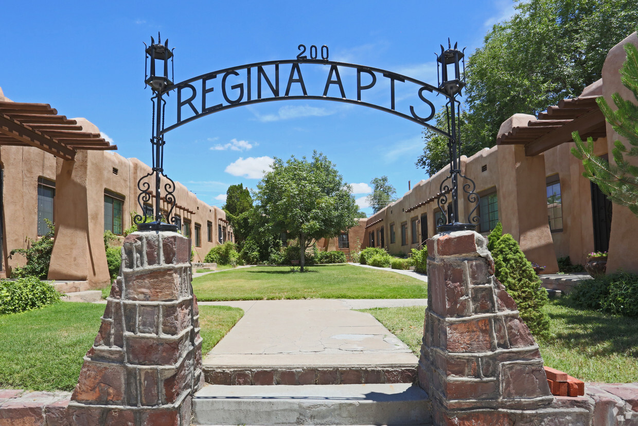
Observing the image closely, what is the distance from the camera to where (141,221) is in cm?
322

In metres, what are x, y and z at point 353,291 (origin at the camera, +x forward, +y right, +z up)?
(10.34, 0.86, -1.96)

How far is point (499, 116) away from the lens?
2317 cm

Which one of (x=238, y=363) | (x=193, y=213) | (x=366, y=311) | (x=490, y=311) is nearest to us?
(x=490, y=311)

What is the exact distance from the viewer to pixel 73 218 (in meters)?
10.0

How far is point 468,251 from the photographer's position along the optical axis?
2.97m

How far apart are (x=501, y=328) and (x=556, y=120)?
25.2 feet

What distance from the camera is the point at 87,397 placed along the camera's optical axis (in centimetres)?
301

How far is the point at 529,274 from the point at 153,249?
4.19m

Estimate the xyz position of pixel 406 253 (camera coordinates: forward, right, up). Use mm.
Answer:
(23625, 5001, -2301)

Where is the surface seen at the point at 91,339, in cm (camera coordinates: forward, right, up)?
(504, -278, -154)

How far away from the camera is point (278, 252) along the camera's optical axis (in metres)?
26.7

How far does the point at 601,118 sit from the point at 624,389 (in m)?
6.54

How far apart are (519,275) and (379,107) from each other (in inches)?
106

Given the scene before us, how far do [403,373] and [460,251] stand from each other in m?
1.53

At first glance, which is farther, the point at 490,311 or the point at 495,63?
the point at 495,63

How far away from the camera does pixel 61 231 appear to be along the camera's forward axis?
32.7ft

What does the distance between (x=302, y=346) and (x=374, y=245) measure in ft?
98.9

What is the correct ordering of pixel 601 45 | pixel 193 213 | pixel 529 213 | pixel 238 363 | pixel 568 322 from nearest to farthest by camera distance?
pixel 238 363
pixel 568 322
pixel 529 213
pixel 601 45
pixel 193 213

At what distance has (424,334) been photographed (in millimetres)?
3666

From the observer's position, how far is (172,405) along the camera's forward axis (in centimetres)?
297

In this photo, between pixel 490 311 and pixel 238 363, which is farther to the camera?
pixel 238 363

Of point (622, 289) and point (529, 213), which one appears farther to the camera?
point (529, 213)
